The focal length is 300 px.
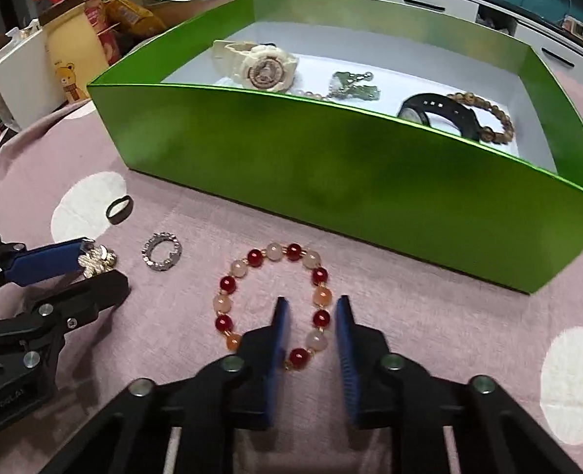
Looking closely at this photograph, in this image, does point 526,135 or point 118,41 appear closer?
point 526,135

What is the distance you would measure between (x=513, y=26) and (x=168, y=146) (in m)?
1.865

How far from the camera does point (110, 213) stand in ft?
0.566

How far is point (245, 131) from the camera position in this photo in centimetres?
11.6

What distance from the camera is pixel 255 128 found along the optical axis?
113 millimetres

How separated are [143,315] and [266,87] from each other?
18.7 centimetres

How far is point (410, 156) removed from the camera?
0.093 metres

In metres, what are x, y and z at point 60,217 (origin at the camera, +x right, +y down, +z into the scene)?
(-0.173, -0.013, 0.176)

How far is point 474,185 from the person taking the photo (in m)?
0.090

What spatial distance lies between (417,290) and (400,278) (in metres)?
0.010

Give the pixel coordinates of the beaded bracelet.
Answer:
(238,269)

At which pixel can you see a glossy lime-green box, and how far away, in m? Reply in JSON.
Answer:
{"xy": [365, 166], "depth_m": 0.106}

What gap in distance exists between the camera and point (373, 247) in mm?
146

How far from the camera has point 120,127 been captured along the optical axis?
154 millimetres

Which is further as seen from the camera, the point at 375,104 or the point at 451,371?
the point at 375,104

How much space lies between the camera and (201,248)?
6.03 inches

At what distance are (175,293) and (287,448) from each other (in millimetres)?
89

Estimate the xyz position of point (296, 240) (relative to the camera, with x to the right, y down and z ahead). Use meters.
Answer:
(0.003, 0.002, 0.152)

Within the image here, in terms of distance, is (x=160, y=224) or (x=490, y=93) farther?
(x=490, y=93)
